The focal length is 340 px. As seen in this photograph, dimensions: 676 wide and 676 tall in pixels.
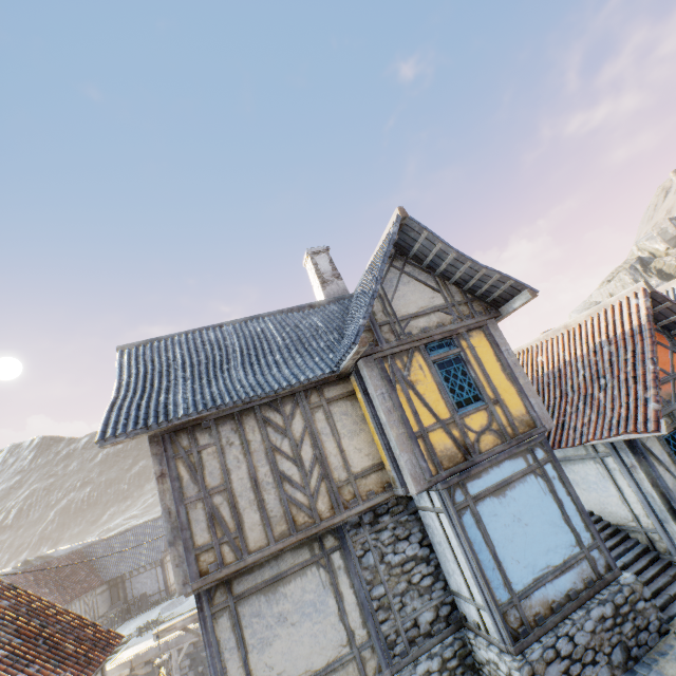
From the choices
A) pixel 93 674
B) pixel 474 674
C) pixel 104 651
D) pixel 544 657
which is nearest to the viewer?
pixel 544 657

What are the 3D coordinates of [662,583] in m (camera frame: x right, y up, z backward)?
(7.02, -5.31, -7.30)

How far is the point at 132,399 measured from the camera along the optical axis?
24.0ft

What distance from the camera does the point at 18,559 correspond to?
79.9m

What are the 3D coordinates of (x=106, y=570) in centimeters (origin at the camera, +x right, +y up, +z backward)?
(-1843, -1852, -2688)

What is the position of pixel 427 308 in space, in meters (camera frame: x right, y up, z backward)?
(2.28, 0.74, -8.65)

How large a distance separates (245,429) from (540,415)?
6960 millimetres

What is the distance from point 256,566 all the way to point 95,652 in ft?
15.7

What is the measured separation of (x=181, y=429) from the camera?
7.05 meters

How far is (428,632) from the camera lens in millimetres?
7145

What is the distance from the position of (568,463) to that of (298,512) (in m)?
7.78

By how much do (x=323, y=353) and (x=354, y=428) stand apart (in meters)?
2.04

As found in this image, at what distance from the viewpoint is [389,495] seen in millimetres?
7453

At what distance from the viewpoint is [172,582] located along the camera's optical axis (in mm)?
27984

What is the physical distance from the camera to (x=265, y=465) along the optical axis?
7184 millimetres

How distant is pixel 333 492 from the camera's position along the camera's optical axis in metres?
7.24

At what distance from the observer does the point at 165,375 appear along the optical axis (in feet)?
26.7

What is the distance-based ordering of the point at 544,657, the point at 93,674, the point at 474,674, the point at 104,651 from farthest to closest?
1. the point at 104,651
2. the point at 93,674
3. the point at 474,674
4. the point at 544,657

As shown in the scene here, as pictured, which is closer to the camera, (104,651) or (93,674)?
(93,674)

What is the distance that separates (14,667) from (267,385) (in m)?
7.04

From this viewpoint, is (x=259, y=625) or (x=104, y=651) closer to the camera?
(x=259, y=625)

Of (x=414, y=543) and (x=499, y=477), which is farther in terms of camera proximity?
(x=414, y=543)

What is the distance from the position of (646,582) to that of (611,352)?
5208mm
